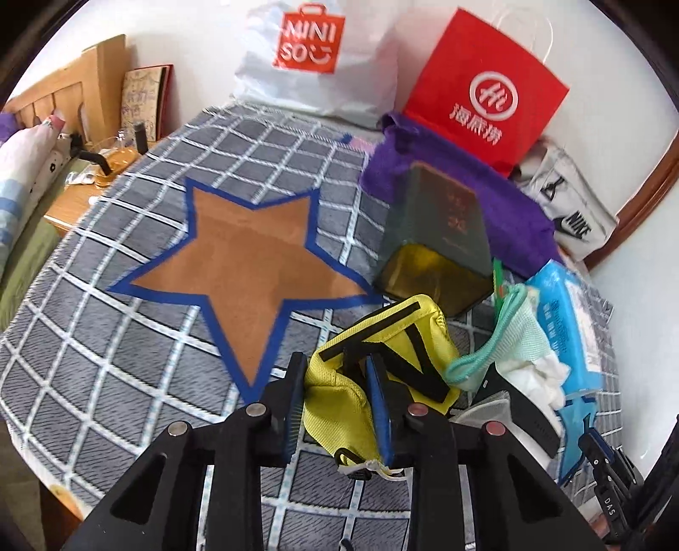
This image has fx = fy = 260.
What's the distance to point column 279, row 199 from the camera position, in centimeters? Its depth is about 21.8 centimeters.
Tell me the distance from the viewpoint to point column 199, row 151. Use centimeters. Point column 199, row 151 sits about 22.1 centimeters away.
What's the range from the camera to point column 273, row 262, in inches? Depth: 7.3 inches.
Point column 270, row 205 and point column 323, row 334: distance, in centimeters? The distance is about 12.0 centimeters.
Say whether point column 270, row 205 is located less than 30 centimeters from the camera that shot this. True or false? true
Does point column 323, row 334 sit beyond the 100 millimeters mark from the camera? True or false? true
